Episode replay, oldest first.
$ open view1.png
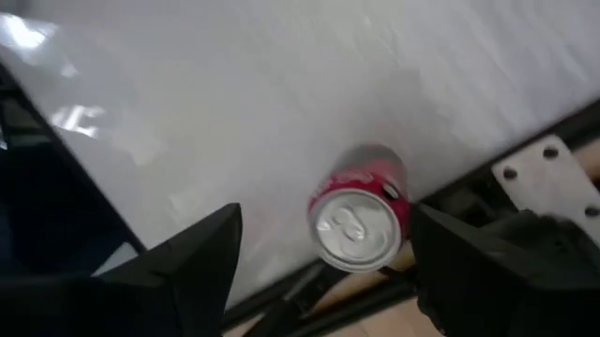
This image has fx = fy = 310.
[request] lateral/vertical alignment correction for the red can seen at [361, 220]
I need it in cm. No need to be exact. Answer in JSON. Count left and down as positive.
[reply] {"left_cm": -3, "down_cm": 4}
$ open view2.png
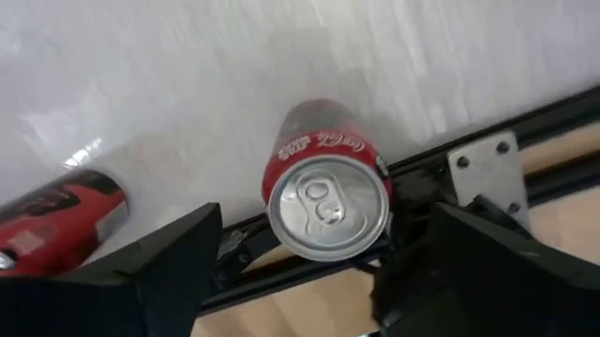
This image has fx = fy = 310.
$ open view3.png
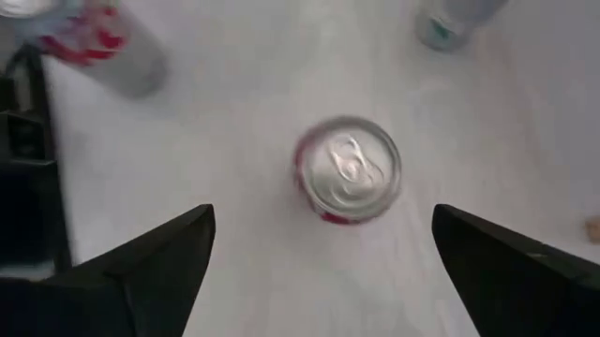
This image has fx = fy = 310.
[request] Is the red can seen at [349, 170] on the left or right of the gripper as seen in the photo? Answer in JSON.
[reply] {"answer": "right"}
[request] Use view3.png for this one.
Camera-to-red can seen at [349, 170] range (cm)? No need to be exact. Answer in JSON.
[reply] {"answer_cm": 16}
